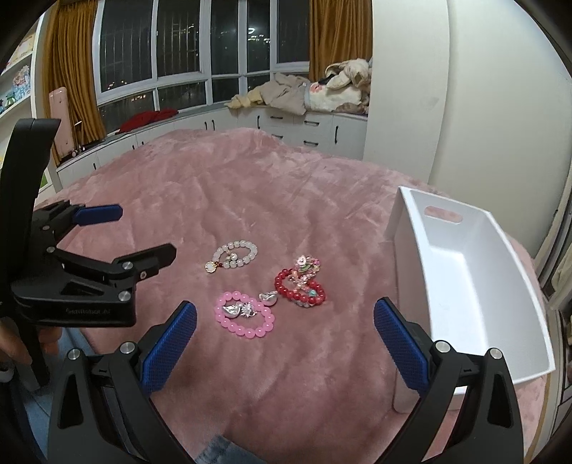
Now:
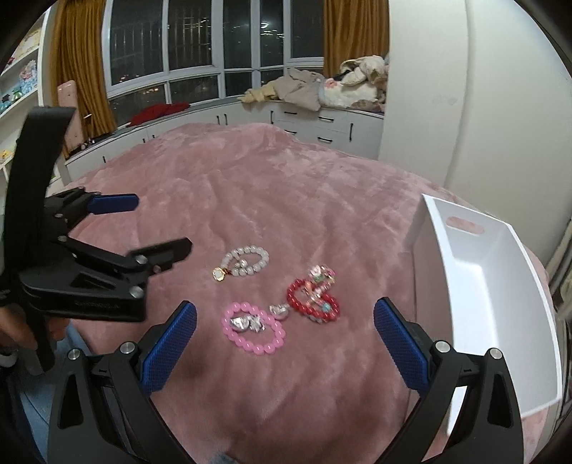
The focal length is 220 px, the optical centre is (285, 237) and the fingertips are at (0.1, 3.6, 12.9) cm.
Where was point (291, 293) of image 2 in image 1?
[279, 281]
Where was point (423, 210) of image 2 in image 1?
[400, 201]
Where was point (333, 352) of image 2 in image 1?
[320, 333]
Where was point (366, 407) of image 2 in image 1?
[355, 383]
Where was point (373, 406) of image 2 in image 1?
[362, 382]
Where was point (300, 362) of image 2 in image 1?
[289, 343]
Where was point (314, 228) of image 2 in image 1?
[299, 223]
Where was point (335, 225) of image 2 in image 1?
[319, 220]
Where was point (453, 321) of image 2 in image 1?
[429, 303]
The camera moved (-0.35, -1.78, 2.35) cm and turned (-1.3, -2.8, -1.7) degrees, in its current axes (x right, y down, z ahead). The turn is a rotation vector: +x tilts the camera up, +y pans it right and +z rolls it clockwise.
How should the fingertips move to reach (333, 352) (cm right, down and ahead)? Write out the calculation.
Same point in image 1: (320, 333)
Lens distortion: too large to triangulate
Estimated depth ≈ 20.9 cm
Right of the camera ≈ 5.1 cm
Down from the camera ≈ 12.4 cm
From the fingertips = (right, down, depth) - fingertips = (5.1, 12.4, 20.9) - (0.1, 3.6, 12.9) = (5.0, 8.8, 8.0) cm
If I closed now, would that point be between the fingertips? no
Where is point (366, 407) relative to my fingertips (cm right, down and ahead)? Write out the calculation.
Same point in image 1: (355, 383)
Lens distortion: too large to triangulate
Estimated depth ≈ 15.4 cm
Right of the camera ≈ 7.8 cm
Down from the camera ≈ 16.5 cm
From the fingertips = (right, down, depth) - fingertips = (7.8, 16.5, 15.4) - (0.1, 3.6, 12.9) = (7.7, 12.9, 2.5) cm
If I closed now, would that point be between the fingertips? no
